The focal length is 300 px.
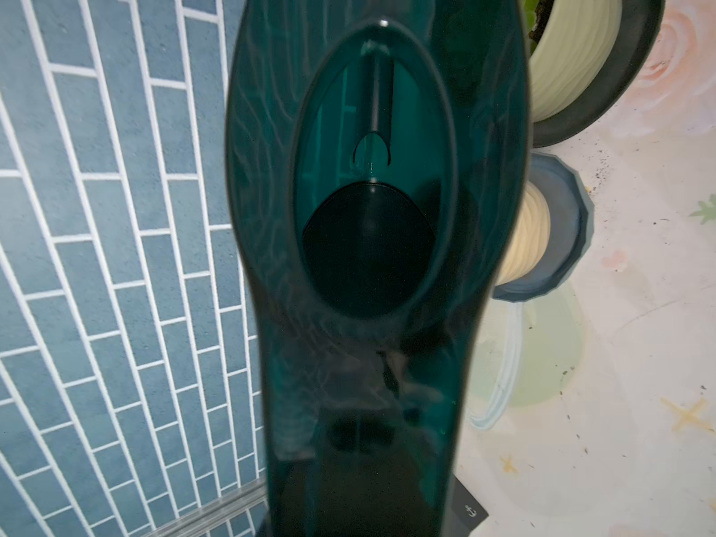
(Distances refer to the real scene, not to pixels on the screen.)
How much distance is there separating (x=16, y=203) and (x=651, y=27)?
55.6 centimetres

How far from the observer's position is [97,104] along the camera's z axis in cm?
29.8

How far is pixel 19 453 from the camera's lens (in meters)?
0.368

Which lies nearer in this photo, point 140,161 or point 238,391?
point 140,161

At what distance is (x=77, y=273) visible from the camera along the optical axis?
0.341 metres

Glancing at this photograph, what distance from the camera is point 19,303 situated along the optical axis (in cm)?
32.2

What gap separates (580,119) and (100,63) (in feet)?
1.430

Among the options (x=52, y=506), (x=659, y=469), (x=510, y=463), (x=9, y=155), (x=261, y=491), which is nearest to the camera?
(x=659, y=469)

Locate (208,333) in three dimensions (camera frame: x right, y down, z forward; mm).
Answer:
(-235, 96, 457)

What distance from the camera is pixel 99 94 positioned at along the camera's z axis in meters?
0.296

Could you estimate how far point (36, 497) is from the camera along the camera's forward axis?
15.63 inches

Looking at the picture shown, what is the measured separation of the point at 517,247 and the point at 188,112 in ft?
1.195

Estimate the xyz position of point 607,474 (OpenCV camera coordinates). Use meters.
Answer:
(0.234, 0.181, 0.280)

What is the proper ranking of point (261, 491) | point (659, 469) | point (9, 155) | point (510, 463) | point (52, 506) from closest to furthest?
1. point (659, 469)
2. point (9, 155)
3. point (510, 463)
4. point (52, 506)
5. point (261, 491)

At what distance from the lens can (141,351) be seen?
0.412 m

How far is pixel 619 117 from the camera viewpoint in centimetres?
24.6

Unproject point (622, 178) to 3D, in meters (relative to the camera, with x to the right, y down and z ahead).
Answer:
(0.207, -0.065, 0.249)

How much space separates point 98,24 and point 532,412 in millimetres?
567

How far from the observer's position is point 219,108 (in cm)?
35.5

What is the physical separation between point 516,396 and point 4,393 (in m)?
0.614

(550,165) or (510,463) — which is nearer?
(550,165)

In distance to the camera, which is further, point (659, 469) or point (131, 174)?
point (131, 174)

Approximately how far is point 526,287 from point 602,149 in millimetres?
124
